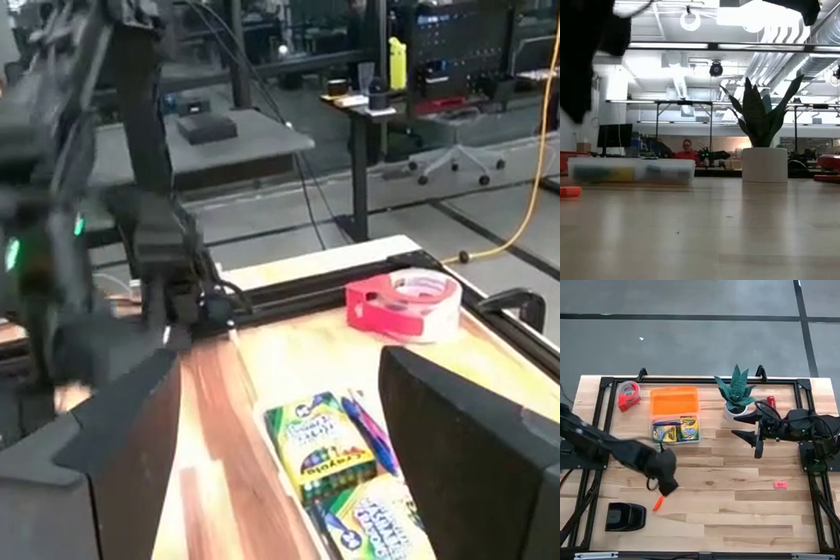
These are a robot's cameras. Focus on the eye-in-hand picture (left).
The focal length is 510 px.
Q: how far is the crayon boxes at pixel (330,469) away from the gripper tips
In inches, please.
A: 14.3
